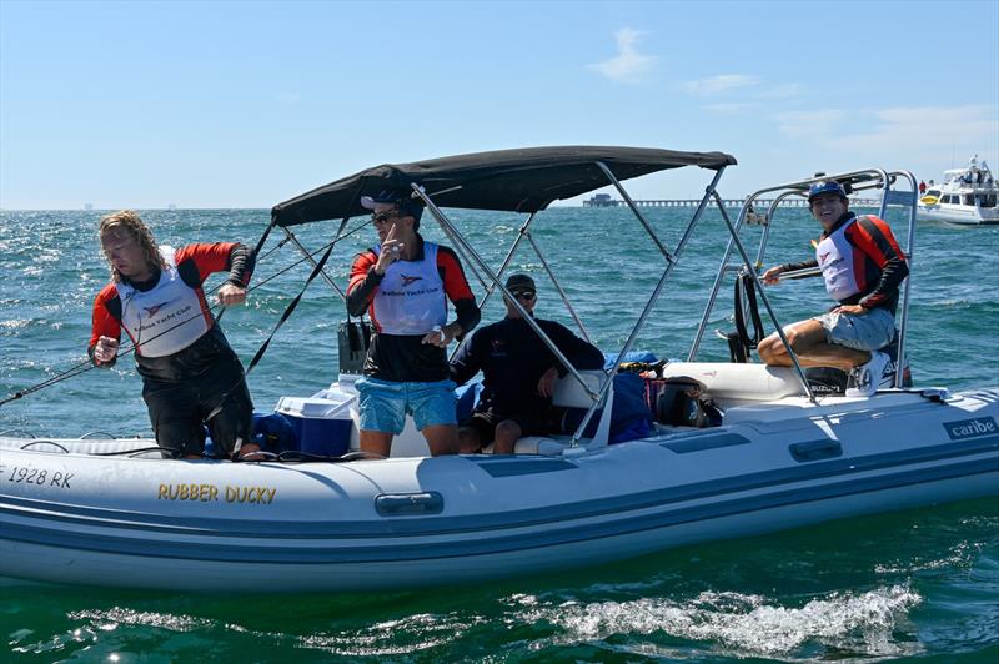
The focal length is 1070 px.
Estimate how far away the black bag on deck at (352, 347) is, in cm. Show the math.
Edge pixels: (355, 321), (352, 374)
Real span ≈ 29.8 cm
Span in pixels = √((355 − 352)² + (374 − 321)²) = 53 px
Distance from the camera = focal length × real span / span in pixels = 1070 × 29.8 / 53 = 601.6 cm
